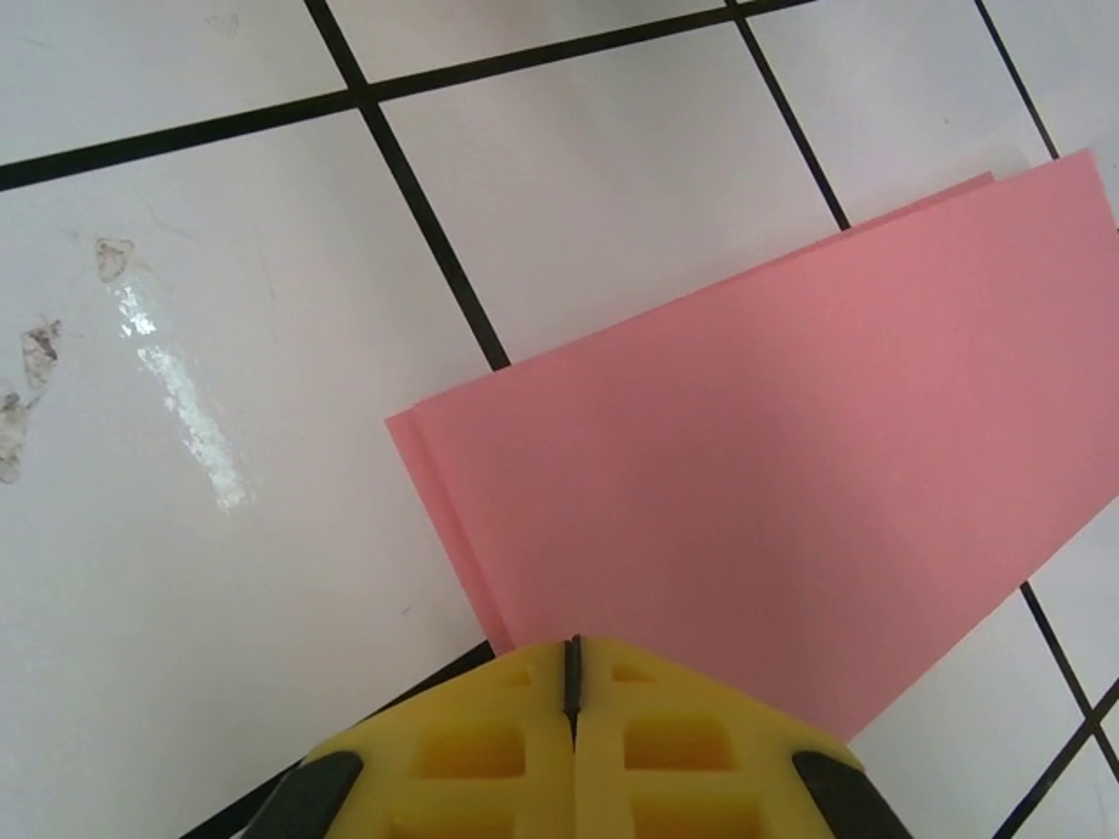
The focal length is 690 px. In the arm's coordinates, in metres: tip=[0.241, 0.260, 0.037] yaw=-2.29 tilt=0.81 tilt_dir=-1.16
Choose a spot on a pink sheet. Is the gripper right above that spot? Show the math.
Pink sheet: pixel (787, 479)
Where the gripper would land: (507, 666)
Offset right in the image ≈ 0.064 m
Offset up in the image ≈ 0.035 m
Image right, in the arm's axes = (cos(yaw), sin(yaw)) = (cos(-2.29), sin(-2.29)) = (-0.659, -0.752)
Image up, in the arm's axes = (-sin(yaw), cos(yaw)) = (0.752, -0.659)
Move = offset right × image right + offset up × image up = 0.064 × (-0.659, -0.752) + 0.035 × (0.752, -0.659) = (-0.016, -0.071) m
Target = tip + move = (0.241, 0.260) + (-0.016, -0.071) = (0.225, 0.189) m
Distance to move = √((-0.016)² + (-0.071)²) = 0.073 m
Lined up (within 0.02 m)? 0.073 ≥ 0.02, so no
